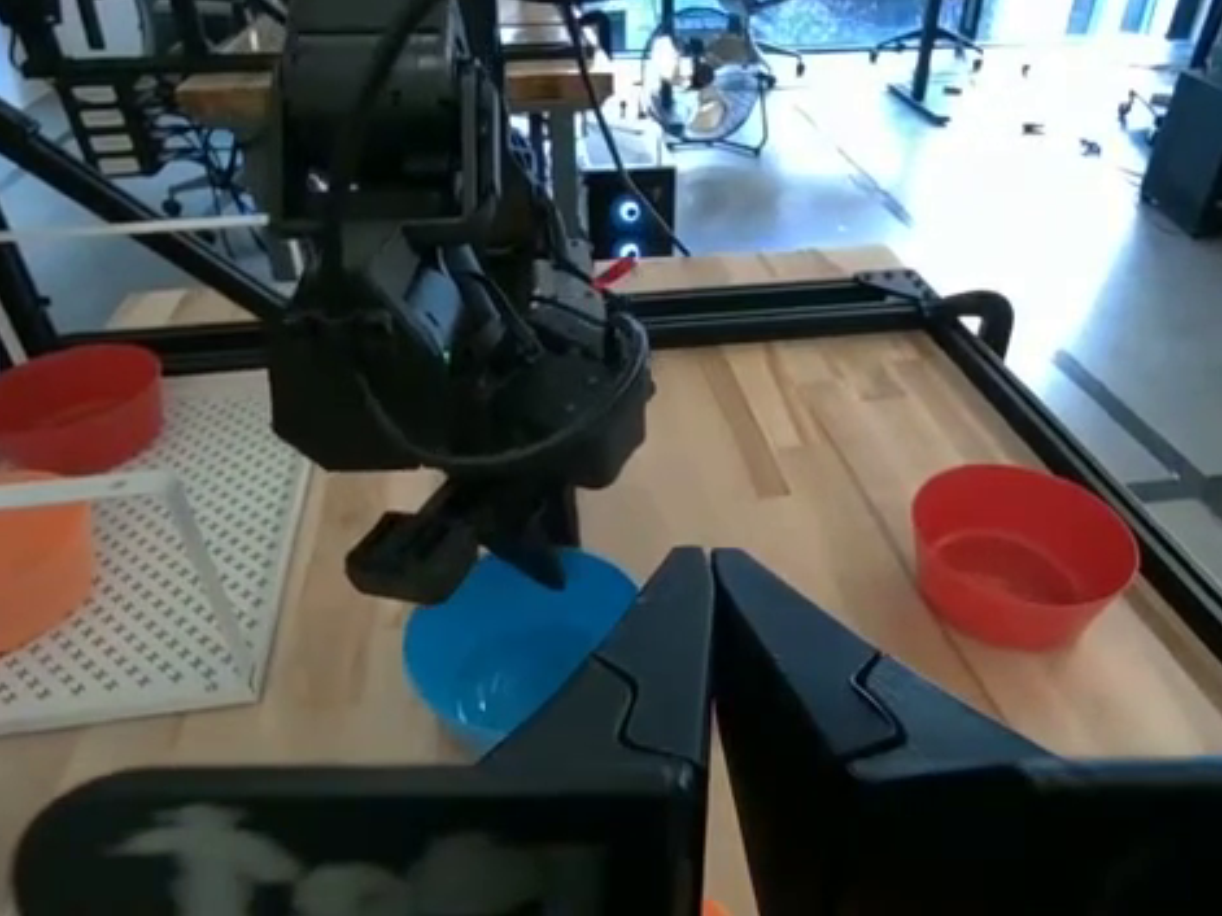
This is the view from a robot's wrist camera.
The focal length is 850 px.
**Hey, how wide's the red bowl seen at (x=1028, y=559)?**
Approx. 11.5cm

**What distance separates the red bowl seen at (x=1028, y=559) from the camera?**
Approx. 51.0cm

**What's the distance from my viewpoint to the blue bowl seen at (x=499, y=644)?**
Approx. 44.0cm

